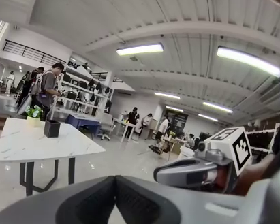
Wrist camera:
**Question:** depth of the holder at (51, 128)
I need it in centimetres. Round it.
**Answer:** 53 cm

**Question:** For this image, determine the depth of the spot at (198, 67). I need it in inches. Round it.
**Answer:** 111 in

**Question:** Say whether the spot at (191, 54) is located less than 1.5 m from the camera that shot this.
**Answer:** No

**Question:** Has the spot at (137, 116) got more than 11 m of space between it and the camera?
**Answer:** No

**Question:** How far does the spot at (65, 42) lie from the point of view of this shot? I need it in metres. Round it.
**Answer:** 2.35 m

